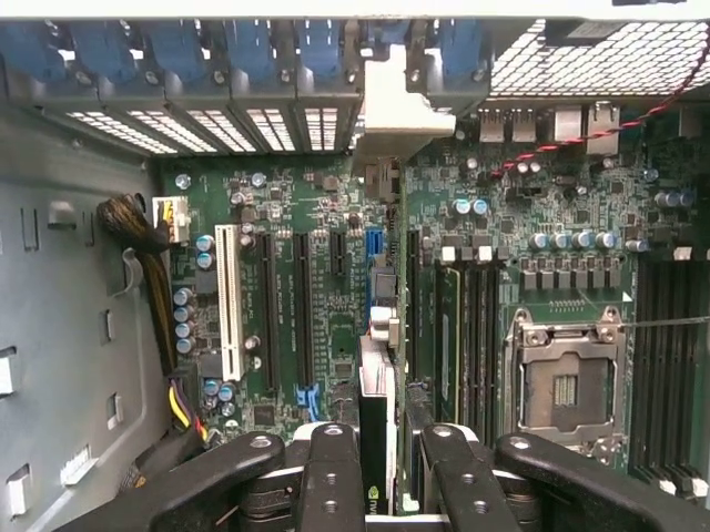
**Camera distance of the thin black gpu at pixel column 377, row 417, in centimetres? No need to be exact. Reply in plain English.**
From where the picture was taken, the thin black gpu at pixel column 377, row 417 is about 13 centimetres away.

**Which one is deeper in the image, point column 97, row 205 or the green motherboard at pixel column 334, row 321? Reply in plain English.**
Of the green motherboard at pixel column 334, row 321 and point column 97, row 205, the one farther from the camera is the green motherboard at pixel column 334, row 321.

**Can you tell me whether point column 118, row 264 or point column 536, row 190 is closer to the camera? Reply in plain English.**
Comparing how far point column 118, row 264 and point column 536, row 190 are from the camera, the nearer is point column 118, row 264.

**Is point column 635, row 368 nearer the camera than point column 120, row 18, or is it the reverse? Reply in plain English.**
Out of point column 635, row 368 and point column 120, row 18, closest to the camera is point column 120, row 18.

